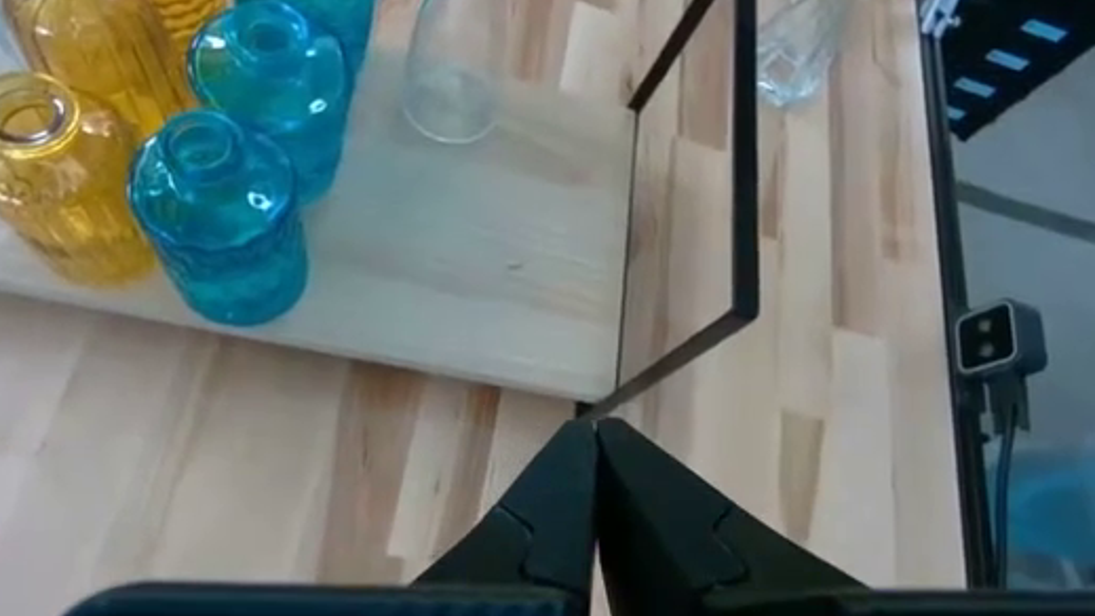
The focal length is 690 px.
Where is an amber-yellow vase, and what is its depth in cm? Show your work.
Location: (49, 140)
Edges: (14, 228), (122, 121)
Apparent size = √((122 − 14)² + (228 − 121)²) = 152 px
Physical size ≈ 6.0 cm
Depth = focal length × physical size / apparent size = 690 × 6.0 / 152 = 27.2 cm
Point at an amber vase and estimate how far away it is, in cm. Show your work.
Location: (81, 9)
Edges: (32, 64), (152, 2)
Apparent size = √((152 − 32)² + (64 − 2)²) = 135 px
Physical size ≈ 5.4 cm
Depth = focal length × physical size / apparent size = 690 × 5.4 / 135 = 27.6 cm
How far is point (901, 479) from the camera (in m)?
0.448
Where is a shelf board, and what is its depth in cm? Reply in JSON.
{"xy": [465, 233], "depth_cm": 38.4}
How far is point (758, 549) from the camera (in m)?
0.064
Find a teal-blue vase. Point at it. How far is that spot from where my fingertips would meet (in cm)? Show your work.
Where the fingertips would meet: at (601, 452), depth ≈ 11.0 cm
Teal-blue vase: at (212, 176), depth ≈ 25.2 cm
Forward = object depth − fingertip depth = 25.2 − 11.0 = 14.2 cm
Right of the fingertips ≈ -13.1 cm
Down from the fingertips ≈ -7.7 cm
Total distance = √(forward² + right² + down²) = √(14.2² + (-13.1)² + (-7.7)²) = 20.8 cm
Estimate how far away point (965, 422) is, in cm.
47.3
